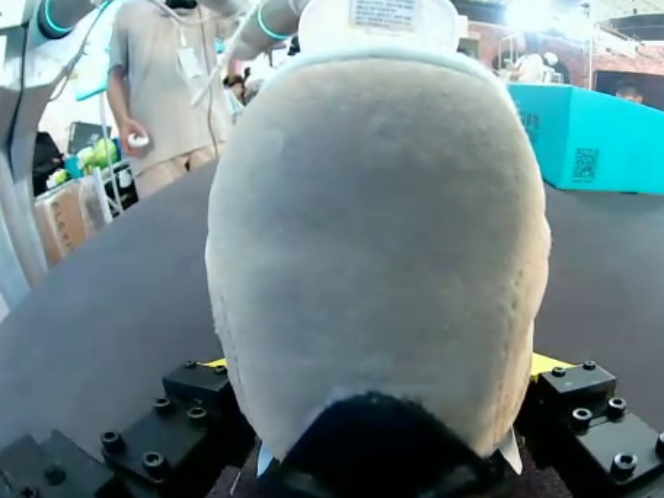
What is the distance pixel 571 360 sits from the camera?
0.109 m

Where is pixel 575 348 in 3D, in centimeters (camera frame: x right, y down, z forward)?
(12.1, 5.4, 11.4)

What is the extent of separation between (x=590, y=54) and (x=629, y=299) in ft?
19.583

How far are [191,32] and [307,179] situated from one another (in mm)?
1134

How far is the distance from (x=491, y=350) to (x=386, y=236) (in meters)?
0.028

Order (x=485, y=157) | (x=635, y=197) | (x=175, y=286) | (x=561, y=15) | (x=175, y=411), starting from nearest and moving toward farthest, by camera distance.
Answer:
(x=485, y=157)
(x=175, y=411)
(x=175, y=286)
(x=635, y=197)
(x=561, y=15)

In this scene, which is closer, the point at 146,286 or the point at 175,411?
the point at 175,411

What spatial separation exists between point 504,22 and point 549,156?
5.392m

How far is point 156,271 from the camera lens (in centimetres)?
23.7

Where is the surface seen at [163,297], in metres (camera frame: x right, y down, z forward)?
(-0.127, 0.036, 0.202)

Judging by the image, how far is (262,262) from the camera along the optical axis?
0.169ft

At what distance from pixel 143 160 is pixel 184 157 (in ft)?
0.480

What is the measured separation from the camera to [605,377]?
0.052 metres

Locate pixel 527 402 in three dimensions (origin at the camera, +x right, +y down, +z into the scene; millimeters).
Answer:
(54, 46, 68)

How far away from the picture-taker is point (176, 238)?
294 mm

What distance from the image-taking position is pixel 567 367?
65 millimetres

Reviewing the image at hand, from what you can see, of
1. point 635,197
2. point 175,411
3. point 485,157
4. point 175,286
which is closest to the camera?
point 485,157

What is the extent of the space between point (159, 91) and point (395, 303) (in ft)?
3.492

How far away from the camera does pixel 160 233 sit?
31.0cm

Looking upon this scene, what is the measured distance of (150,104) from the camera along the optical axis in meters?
0.776

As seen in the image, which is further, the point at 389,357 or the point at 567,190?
the point at 567,190

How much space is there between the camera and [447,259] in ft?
0.150

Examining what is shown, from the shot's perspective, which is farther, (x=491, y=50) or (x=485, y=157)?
(x=491, y=50)
